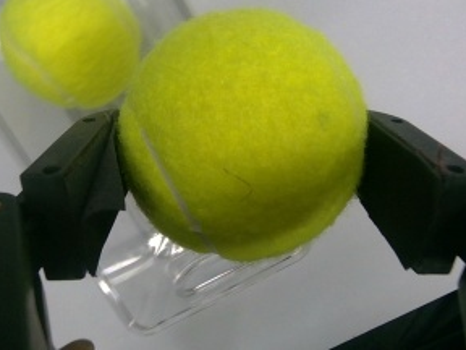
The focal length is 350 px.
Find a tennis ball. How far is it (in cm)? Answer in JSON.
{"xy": [243, 114], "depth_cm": 8.0}
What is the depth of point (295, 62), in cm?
8.1
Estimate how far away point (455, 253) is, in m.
0.080
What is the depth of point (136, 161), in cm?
9.1
